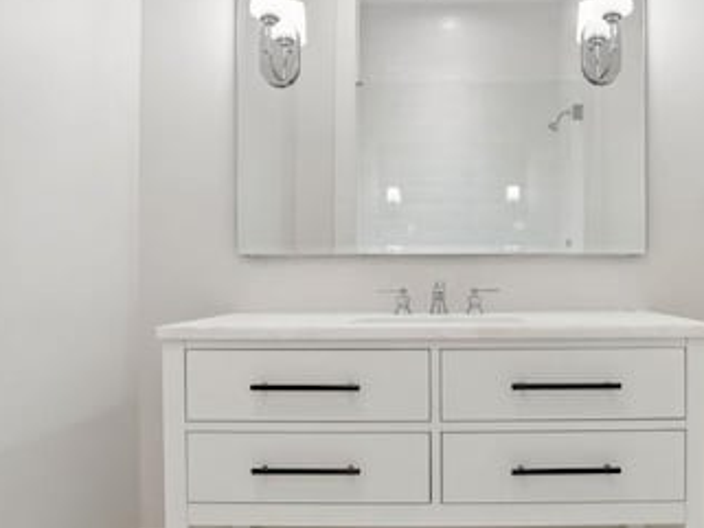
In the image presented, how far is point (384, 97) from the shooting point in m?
2.06

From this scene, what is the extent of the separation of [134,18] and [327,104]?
560 mm

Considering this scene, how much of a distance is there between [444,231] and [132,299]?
86cm

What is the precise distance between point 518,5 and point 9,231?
4.50 feet

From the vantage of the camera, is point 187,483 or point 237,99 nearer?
point 187,483

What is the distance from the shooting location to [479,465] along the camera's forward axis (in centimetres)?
145

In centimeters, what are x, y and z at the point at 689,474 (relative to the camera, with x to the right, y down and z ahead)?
(67, 42, 140)

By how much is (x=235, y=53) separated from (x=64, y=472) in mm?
1156

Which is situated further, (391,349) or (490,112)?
(490,112)

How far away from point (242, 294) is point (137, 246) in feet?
1.03

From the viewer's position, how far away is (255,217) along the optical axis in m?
2.10

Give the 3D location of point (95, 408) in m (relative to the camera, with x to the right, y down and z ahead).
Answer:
(-0.61, 0.35, 1.88)

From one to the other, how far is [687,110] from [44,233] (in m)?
1.63

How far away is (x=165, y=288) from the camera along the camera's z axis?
2.12m

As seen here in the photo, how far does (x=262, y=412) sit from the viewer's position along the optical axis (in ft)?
4.94

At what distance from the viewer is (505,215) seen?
2.01m

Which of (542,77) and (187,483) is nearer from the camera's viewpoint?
(187,483)

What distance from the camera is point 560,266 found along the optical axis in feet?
6.54

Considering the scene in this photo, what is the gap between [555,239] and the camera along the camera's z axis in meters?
1.99

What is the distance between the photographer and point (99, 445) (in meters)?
1.90

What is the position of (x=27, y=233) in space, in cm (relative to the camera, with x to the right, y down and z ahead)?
(-65, -6, 160)
